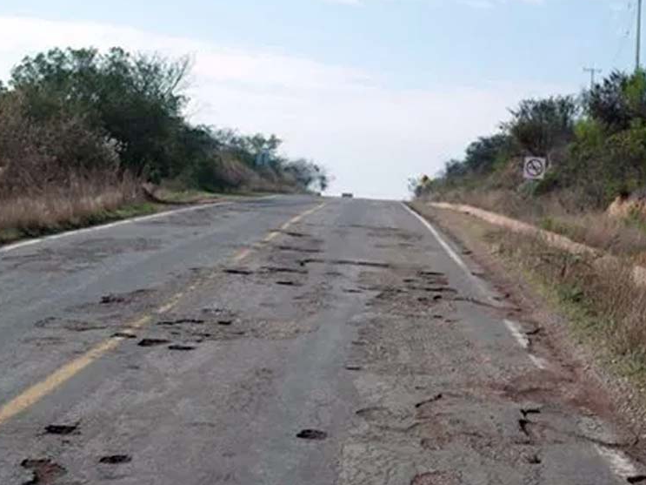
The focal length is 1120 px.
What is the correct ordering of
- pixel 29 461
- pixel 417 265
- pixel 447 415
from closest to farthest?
pixel 29 461 → pixel 447 415 → pixel 417 265

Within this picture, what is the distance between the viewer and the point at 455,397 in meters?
8.55

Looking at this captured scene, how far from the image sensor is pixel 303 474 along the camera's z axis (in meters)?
6.36

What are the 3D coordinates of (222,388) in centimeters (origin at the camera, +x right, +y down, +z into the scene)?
(-76, 109, 840)

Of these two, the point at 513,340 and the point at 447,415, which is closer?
the point at 447,415

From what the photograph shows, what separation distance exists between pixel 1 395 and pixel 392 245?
15.5 metres

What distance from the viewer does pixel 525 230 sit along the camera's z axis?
24.3 meters

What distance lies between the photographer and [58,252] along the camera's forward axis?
17610 millimetres

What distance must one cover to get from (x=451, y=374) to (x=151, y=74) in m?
44.1

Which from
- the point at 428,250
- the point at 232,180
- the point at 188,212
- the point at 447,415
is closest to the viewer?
the point at 447,415

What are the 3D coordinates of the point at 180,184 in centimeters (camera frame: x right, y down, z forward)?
(-736, -301, 5787)

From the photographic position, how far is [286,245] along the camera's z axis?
2111 centimetres

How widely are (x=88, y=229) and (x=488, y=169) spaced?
4955 cm

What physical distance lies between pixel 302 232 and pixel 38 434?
18.1 meters

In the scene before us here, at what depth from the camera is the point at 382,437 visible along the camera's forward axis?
728cm

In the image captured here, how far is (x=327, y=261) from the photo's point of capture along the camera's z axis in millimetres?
18335

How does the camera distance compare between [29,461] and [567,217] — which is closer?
[29,461]

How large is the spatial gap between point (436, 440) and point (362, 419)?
637 mm

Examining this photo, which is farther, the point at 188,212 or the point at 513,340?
the point at 188,212

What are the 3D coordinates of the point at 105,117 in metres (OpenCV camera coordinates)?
(-8.92, -5.10, 45.89)

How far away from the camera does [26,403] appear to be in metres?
7.58

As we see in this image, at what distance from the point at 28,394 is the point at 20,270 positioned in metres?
7.61

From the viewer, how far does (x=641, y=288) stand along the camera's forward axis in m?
12.7
